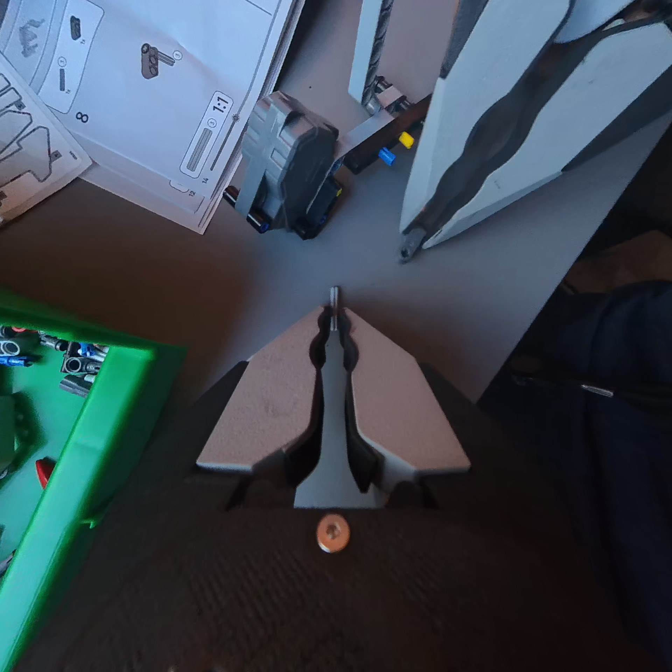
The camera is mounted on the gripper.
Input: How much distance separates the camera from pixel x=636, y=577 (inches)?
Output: around 5.5in
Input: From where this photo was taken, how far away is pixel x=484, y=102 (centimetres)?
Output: around 11.1cm
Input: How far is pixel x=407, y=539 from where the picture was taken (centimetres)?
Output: around 4.9cm
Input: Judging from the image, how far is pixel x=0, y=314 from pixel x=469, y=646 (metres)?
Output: around 0.099m
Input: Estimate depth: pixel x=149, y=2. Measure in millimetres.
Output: around 141mm
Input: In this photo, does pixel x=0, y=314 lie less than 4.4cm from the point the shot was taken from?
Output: no
